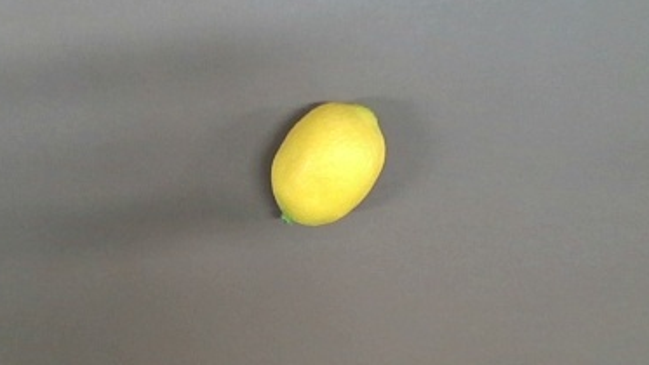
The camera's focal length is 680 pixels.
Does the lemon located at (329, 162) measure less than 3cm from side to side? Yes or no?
no

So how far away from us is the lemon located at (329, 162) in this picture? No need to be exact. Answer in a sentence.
Seen from the camera, the lemon located at (329, 162) lies at a depth of 39cm.

